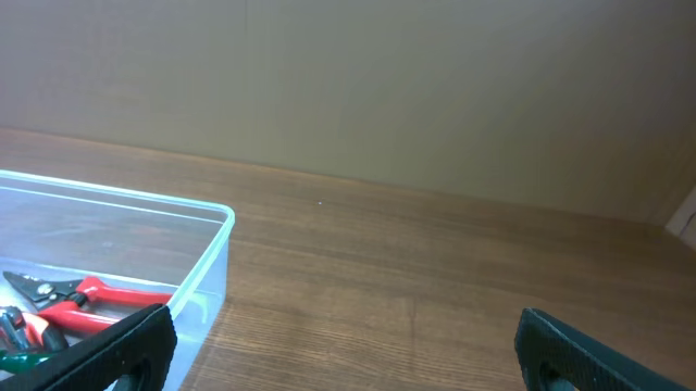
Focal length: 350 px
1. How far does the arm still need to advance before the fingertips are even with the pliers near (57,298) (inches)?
6.6 inches
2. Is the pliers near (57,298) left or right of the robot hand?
left
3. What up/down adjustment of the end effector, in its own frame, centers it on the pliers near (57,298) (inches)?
down 5.5 inches
